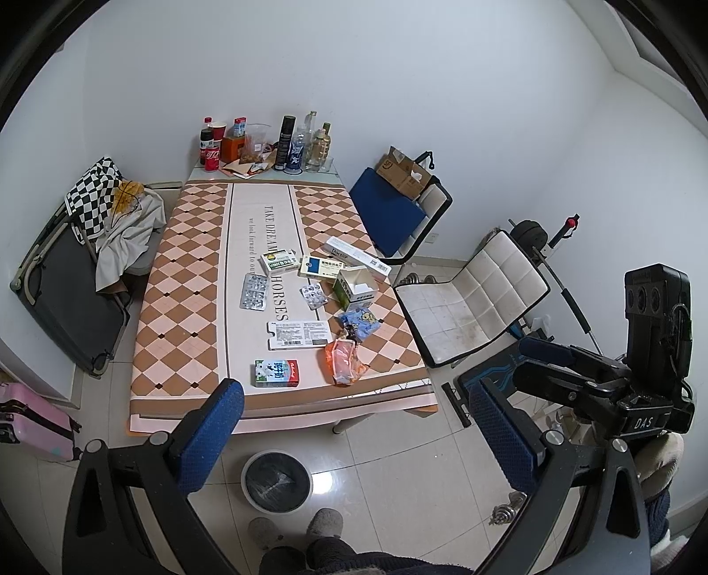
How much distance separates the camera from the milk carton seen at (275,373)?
approx. 50.0 centimetres
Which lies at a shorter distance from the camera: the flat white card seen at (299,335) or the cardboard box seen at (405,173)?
the flat white card
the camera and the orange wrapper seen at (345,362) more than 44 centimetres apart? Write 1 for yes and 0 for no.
1
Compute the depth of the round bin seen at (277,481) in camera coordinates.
approx. 85.1 centimetres
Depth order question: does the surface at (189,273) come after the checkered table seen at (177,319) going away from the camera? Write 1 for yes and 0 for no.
1
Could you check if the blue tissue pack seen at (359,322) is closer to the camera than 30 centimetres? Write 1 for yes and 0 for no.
0
